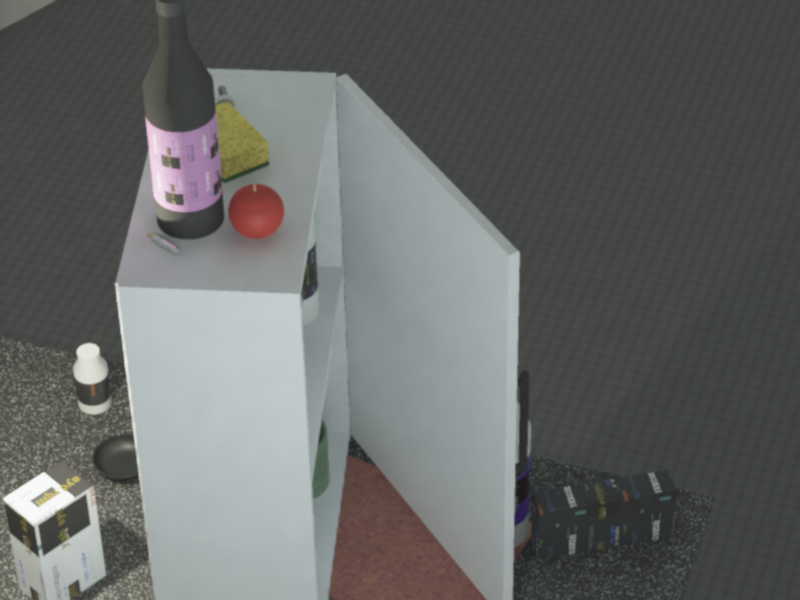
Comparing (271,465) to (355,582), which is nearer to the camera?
(271,465)

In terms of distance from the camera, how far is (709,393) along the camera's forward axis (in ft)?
15.417

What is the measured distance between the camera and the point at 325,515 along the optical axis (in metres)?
3.241

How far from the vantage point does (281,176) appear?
111.23 inches

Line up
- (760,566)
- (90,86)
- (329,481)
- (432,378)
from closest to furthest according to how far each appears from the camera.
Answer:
(432,378) < (329,481) < (760,566) < (90,86)

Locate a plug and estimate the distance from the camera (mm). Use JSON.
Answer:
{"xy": [165, 244], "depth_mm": 2723}

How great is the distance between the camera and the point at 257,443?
9.284ft

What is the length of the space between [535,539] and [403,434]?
0.218 metres

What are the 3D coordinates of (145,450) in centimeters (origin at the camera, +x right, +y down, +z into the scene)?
(-29.4, 17.4, 285.2)

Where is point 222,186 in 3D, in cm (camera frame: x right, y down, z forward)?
(-20.2, -12.9, 281.3)

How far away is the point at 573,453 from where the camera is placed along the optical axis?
4.585 m

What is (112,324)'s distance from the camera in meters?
4.874

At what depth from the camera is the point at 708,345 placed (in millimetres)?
4800

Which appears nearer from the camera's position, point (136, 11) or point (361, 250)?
point (361, 250)

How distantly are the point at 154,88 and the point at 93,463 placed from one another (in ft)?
2.722

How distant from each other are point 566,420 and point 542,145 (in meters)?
0.839

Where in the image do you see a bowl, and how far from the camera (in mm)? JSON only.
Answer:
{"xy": [116, 458], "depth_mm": 3339}

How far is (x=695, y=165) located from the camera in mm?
5218

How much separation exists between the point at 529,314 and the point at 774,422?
54.5 centimetres
